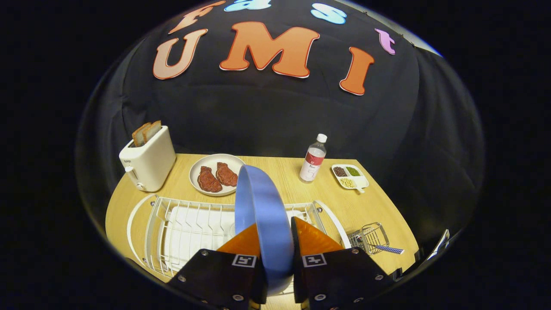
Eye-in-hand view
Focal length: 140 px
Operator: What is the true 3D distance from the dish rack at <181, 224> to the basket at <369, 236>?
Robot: It's about 52.1cm.
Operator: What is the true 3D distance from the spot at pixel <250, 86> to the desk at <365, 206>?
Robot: It's about 65.9cm.
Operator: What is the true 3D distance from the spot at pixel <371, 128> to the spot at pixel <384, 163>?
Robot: It's about 31.9cm.
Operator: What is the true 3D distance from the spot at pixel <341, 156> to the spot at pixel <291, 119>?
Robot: It's about 38.1cm.
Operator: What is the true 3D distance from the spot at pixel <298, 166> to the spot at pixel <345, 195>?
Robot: It's about 22.4cm.
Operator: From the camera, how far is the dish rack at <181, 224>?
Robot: The depth is 24.8cm.
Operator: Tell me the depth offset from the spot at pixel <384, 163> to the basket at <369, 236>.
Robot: Something like -45.4cm.
